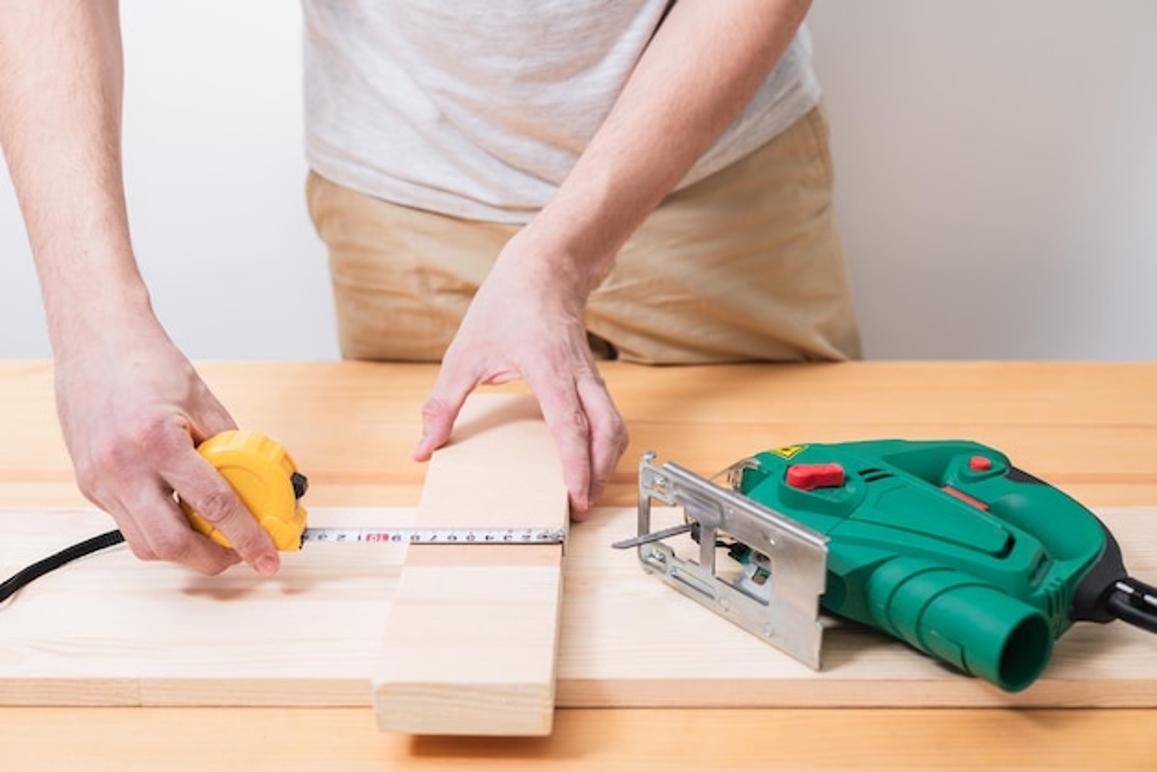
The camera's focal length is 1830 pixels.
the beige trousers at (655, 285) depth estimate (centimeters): 135
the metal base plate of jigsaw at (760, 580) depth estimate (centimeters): 97
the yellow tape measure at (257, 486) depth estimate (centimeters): 98
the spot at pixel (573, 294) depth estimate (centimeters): 114
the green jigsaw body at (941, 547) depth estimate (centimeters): 92
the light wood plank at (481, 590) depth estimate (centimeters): 95
